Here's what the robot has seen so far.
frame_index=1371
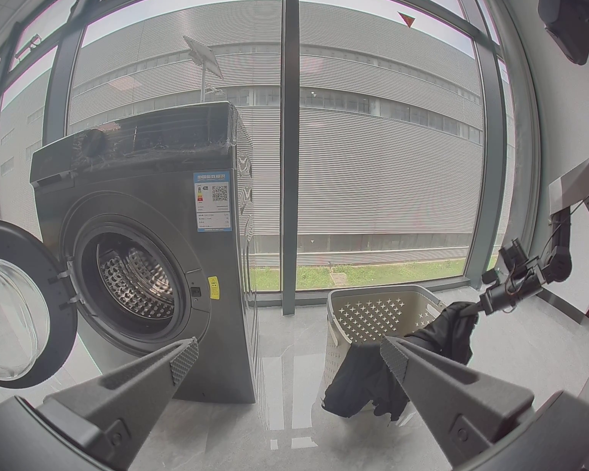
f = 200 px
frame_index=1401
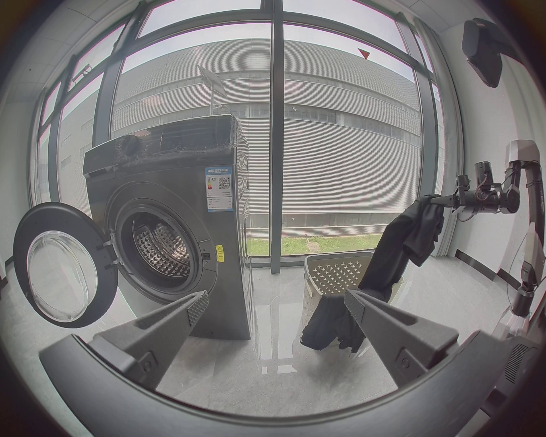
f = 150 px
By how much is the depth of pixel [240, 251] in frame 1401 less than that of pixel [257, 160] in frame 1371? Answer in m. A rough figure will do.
0.51
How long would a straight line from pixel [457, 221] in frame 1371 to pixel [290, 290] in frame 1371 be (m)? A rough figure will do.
1.26
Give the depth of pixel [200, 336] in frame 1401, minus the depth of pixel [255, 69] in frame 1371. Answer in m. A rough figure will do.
-0.28
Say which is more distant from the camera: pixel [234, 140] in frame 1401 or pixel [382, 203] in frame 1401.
pixel [382, 203] in frame 1401
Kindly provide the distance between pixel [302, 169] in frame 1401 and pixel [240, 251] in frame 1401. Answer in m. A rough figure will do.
0.78
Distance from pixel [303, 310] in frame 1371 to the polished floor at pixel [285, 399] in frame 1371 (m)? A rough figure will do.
0.55
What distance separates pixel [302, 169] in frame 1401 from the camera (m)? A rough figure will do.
0.98
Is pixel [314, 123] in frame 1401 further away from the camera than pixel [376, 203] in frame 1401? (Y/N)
N
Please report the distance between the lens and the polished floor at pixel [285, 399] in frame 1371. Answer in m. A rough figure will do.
0.56
